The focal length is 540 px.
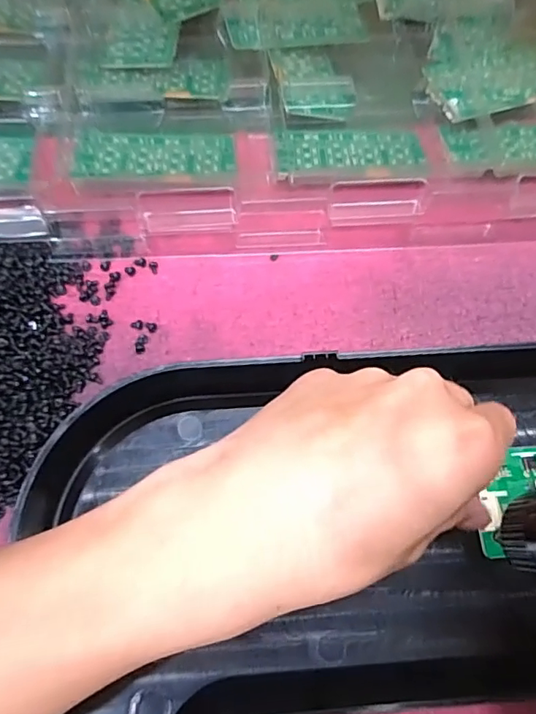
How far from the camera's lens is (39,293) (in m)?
0.288

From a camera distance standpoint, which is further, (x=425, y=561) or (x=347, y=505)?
(x=425, y=561)

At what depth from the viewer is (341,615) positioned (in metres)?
0.237

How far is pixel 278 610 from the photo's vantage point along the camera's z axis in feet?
0.501

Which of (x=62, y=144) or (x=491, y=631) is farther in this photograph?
(x=62, y=144)

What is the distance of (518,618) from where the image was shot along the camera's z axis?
0.238m

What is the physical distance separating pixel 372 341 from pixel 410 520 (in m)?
0.138

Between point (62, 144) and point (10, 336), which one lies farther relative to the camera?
point (62, 144)

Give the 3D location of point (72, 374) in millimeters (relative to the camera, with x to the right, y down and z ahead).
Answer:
(-98, 9, 273)

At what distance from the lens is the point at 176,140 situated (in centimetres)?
33.0

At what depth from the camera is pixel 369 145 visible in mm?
333

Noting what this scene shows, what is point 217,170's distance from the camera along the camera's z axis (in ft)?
1.033

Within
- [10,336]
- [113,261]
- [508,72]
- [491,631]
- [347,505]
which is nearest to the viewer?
[347,505]

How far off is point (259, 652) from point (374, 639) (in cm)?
5.0

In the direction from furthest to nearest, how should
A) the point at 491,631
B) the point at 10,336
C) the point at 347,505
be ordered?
the point at 10,336 → the point at 491,631 → the point at 347,505

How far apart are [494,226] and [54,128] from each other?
26.2 centimetres

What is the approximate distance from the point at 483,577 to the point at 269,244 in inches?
7.88

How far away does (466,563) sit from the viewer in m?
0.248

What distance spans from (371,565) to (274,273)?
0.179m

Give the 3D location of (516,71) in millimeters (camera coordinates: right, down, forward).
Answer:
(163, -187, 352)

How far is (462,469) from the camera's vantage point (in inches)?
6.62

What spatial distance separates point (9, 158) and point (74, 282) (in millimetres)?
89

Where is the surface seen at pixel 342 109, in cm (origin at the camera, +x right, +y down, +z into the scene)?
(4.7, -15.9, 34.6)
